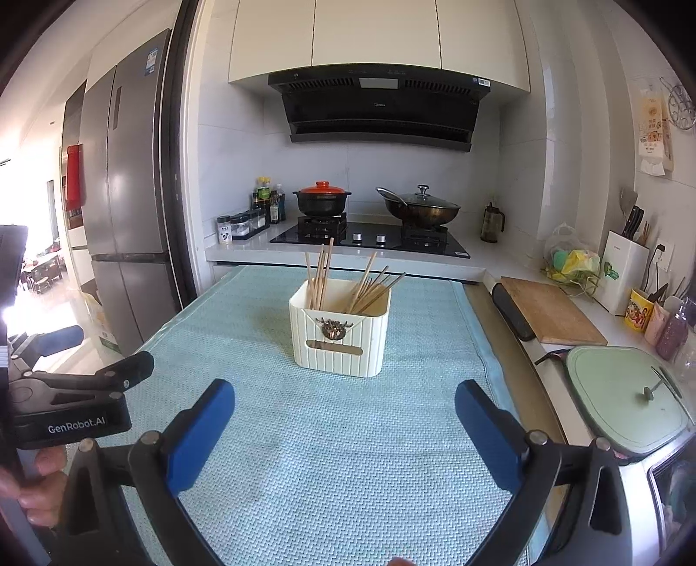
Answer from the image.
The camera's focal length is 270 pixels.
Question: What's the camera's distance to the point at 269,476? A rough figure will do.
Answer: Somewhere near 28 cm.

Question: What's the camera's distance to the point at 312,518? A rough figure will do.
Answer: Somewhere near 23 cm.

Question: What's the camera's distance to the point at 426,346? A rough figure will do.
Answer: Somewhere near 54 cm.

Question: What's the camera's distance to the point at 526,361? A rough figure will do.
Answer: Somewhere near 48 cm.

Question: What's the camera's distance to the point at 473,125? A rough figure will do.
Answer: Somewhere near 92 cm.

